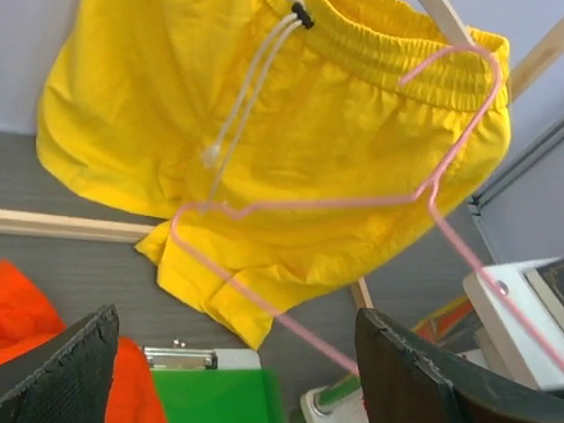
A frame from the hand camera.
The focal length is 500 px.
What distance is the white drawstring at (266,64) from the camera at? Answer in cm.
about 46.7cm

Is the rack at (35,220) at a shallower depth than pixel (542,18)? (yes/no)
yes

What's the front-to-back distance from pixel (233,196) to pixel (168,162), relative to the camera? Answer in cm.
about 9.7cm

What's the depth of the hanging yellow shorts at (163,93) in this frame? Answer in cm.
about 60.3cm

Which is further off, pixel (400,86) or pixel (285,293)?
pixel (285,293)

What is the direct line distance between pixel (255,63) and the white drawstring at (266,64)? Answer in cm.
about 1.3cm

In terms of depth, which comes first from the camera: pixel (255,63) or pixel (46,413)?
pixel (46,413)

